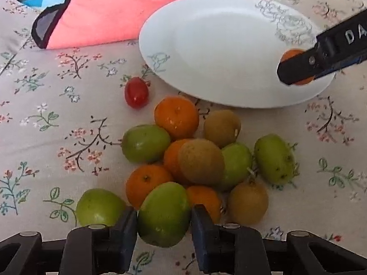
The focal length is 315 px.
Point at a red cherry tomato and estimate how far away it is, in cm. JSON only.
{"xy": [135, 92], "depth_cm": 25.9}
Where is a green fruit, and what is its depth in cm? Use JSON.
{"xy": [164, 217], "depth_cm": 13.6}
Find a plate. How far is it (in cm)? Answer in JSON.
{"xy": [221, 49], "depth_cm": 30.7}
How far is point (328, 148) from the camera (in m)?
0.229
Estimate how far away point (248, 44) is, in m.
0.313
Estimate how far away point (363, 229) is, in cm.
18.6
